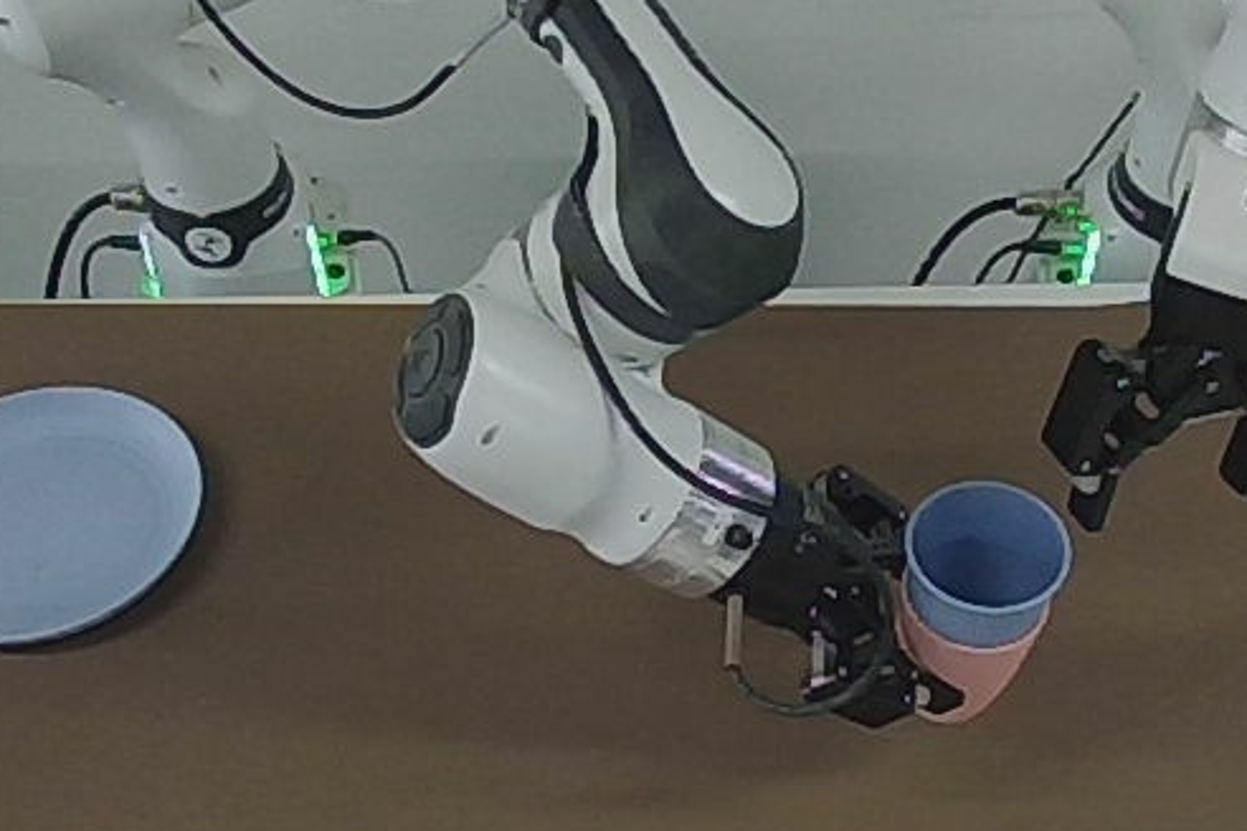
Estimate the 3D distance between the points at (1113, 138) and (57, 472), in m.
0.903
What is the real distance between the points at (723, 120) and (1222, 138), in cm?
21.4
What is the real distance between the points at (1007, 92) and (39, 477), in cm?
122.9
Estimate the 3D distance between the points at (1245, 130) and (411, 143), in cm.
142.9
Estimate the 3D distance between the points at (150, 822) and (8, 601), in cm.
20.6
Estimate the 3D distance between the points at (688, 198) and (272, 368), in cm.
61.8
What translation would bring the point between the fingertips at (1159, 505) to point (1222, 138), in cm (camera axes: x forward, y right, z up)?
-16.6, -2.3, 13.5
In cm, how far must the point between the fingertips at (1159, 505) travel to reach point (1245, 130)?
21.9
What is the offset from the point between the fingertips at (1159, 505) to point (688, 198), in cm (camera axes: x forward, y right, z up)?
-10.5, -23.5, 12.6
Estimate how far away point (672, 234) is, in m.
0.678
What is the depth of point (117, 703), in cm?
101.8
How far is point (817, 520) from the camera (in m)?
0.786
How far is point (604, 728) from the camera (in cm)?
101.6
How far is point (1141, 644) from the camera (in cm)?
106.0
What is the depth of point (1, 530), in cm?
108.4
